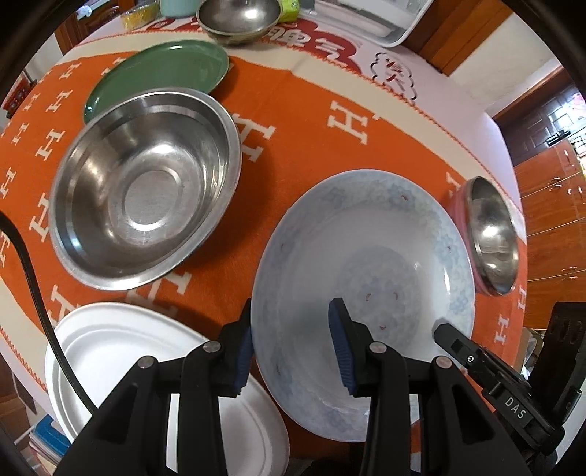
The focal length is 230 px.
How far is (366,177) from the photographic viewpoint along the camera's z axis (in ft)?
0.446

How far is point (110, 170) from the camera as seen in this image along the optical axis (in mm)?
137

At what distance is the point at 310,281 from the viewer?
0.133 meters

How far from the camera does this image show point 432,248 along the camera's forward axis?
0.507ft

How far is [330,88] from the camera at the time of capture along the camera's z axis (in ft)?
0.717

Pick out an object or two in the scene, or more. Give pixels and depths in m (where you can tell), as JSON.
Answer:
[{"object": "small steel bowl", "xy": [238, 14]}, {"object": "flat white plate", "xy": [110, 354]}, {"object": "large steel bowl", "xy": [146, 186], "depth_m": 0.154}, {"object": "pale blue flowered plate", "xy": [366, 264], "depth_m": 0.145}, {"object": "green plate", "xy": [160, 73]}]

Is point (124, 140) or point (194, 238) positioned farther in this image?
point (124, 140)

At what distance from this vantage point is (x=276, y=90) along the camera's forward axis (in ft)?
0.657

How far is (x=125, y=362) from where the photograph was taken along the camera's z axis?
0.118 m

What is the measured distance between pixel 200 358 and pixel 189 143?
152 millimetres

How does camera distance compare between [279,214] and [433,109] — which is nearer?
[279,214]

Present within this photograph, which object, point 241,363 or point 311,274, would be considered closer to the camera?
point 241,363

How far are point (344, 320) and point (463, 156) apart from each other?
0.346m

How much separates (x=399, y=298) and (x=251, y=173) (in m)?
0.150

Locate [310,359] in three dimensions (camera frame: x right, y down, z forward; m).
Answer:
(0.011, 0.066, 0.122)

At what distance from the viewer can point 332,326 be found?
110 millimetres

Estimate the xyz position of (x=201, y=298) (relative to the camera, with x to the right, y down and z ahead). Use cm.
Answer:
(-6.4, 3.6, 15.0)

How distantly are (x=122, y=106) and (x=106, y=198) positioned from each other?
0.257 feet
